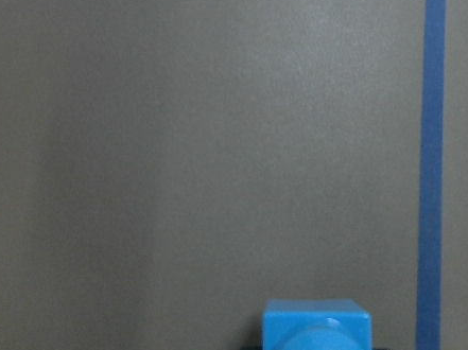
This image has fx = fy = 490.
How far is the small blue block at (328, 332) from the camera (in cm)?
14.7
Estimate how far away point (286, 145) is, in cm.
21.1
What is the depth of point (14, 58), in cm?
20.9
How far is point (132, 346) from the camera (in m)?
0.182
